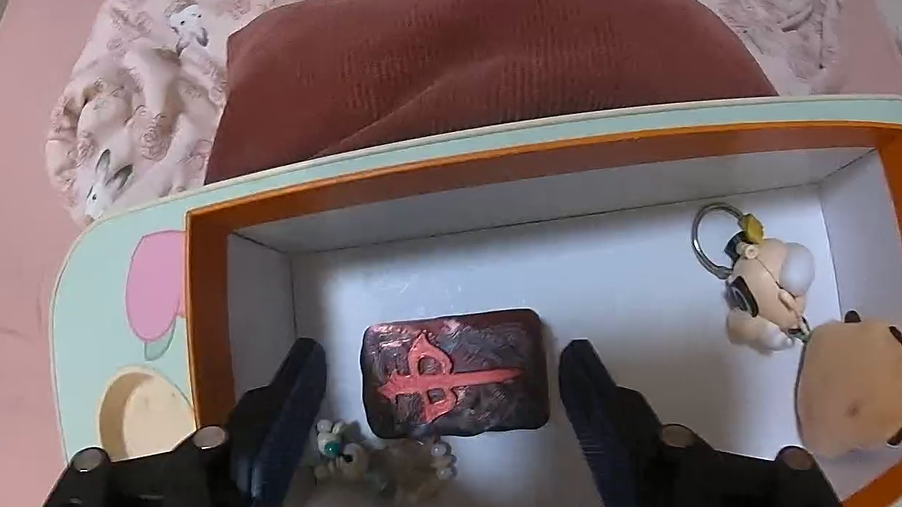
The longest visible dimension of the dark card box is 56 millimeters.
